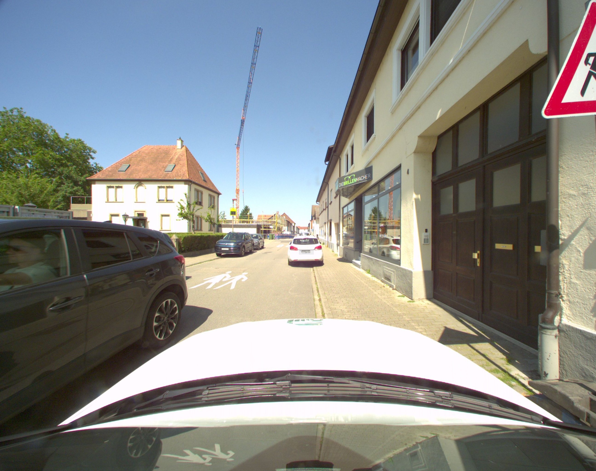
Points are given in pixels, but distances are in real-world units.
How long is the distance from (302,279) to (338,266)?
9.74 feet

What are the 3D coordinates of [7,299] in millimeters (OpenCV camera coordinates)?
(-1997, 435, 1509)

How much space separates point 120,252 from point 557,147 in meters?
4.59

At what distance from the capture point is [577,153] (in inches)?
78.0

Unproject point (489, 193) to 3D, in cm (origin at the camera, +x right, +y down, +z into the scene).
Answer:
(290, -61, 344)

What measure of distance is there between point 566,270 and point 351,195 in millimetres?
9928

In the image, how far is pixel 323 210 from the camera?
31.1m

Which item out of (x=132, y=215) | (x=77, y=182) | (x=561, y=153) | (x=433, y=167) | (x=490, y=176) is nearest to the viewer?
(x=561, y=153)

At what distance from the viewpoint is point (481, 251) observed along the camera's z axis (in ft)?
11.8

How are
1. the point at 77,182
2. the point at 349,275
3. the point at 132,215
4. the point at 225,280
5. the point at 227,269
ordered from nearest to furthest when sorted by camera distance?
the point at 225,280
the point at 349,275
the point at 227,269
the point at 132,215
the point at 77,182

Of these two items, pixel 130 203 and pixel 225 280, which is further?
pixel 130 203

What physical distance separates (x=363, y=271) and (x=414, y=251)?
12.5 feet

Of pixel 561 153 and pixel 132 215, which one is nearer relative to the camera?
pixel 561 153

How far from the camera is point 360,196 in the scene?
11041mm

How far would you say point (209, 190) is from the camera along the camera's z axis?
107 feet

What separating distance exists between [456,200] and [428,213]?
2.11ft

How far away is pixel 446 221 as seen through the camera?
4514 mm

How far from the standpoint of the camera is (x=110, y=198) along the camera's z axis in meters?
27.4

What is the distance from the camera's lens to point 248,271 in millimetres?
9318

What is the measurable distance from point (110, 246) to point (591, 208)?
4630mm

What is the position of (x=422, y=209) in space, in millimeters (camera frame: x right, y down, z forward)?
(2714, -544, 5039)

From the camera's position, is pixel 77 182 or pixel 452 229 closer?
pixel 452 229

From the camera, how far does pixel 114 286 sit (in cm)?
224
